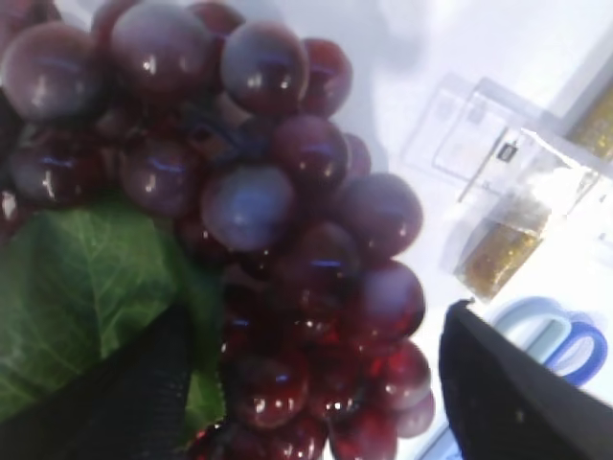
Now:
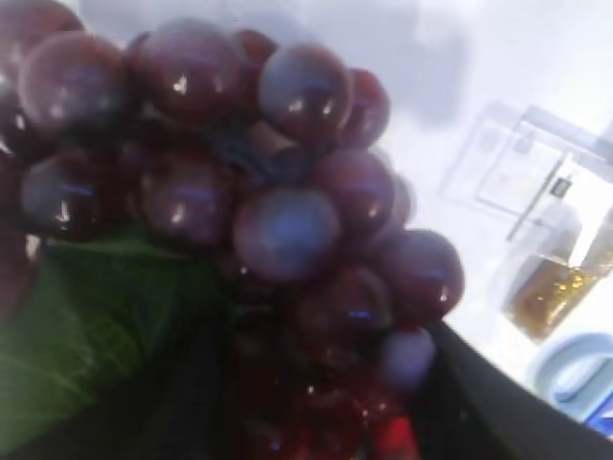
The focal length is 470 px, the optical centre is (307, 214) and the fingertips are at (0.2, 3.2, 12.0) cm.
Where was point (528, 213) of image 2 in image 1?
[476, 177]
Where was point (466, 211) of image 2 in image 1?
[425, 176]
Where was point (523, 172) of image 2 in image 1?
[475, 141]
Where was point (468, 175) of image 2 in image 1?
[427, 142]
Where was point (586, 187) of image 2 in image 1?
[529, 152]
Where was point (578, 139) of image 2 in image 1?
[526, 111]
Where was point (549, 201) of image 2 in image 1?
[496, 166]
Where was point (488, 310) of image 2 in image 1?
[443, 273]
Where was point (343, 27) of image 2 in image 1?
out of view
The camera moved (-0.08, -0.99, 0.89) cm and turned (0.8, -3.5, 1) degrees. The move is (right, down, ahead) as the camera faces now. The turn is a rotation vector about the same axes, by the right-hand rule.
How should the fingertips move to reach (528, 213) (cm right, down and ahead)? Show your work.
In image 1: (476, 177)
Lens distortion: small
With the camera's turn undone = (476, 177) rotated by (-0.8, 3.5, -1) degrees = (508, 180)
Parallax in y = 180 − 213 = -33 px
Pixels from centre = 180 − 214 = -34 px
Depth = (focal length × move down − pixels from centre × move ahead) / parallax = (470 × (-0.99) − (-34) × 0.89) / (-33) = (-465.3 − (-30.26)) / (-33) = -435.04 / (-33) = 13.2 cm
Right of the camera = (x − centre x) × depth / focal length = (528 − 307) × 13.2 / 470 = 6.2 cm
Down from the camera = (y − centre y) × depth / focal length = (213 − 214) × 13.2 / 470 = 0.0 cm
From the fingertips = (right, down, depth) − fingertips = (6.2, 0.0, 13.2) − (0.2, 3.2, 12.0) = (6.0, -3.2, 1.2) cm
Would closing now pinch that exact spot? no
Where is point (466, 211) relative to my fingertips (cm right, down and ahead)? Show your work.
In image 1: (425, 176)
Lens distortion: small
With the camera's turn undone = (425, 176) rotated by (-0.8, 3.5, -1) degrees = (455, 180)
Parallax in y = 180 − 211 = -31 px
Pixels from centre = 180 − 214 = -34 px
Depth = (focal length × move down − pixels from centre × move ahead) / parallax = (470 × (-0.99) − (-34) × 0.89) / (-31) = (-465.3 − (-30.26)) / (-31) = -435.04 / (-31) = 14.0 cm
Right of the camera = (x − centre x) × depth / focal length = (466 − 307) × 14.0 / 470 = 4.7 cm
Down from the camera = (y − centre y) × depth / focal length = (211 − 214) × 14.0 / 470 = -0.1 cm
From the fingertips = (right, down, depth) − fingertips = (4.7, -0.1, 14.0) − (0.2, 3.2, 12.0) = (4.5, -3.3, 2.0) cm
Would closing now pinch that exact spot? no
